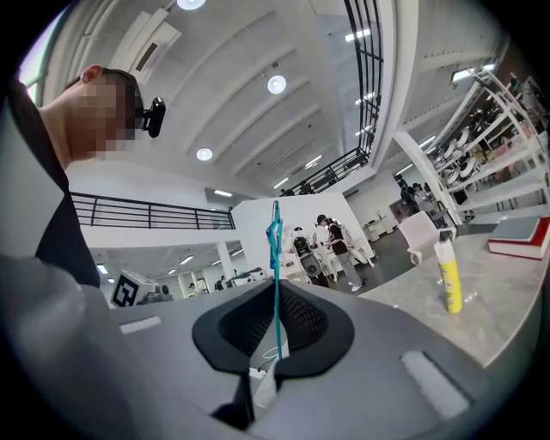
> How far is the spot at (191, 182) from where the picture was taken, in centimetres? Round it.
457 centimetres
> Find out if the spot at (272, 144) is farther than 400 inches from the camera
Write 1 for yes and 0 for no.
0
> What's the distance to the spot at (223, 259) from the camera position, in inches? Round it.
162 inches
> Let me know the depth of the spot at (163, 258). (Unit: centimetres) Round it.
379 centimetres
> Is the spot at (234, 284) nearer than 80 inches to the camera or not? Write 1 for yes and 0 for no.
0
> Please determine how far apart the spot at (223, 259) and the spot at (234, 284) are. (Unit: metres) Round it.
1.20 metres
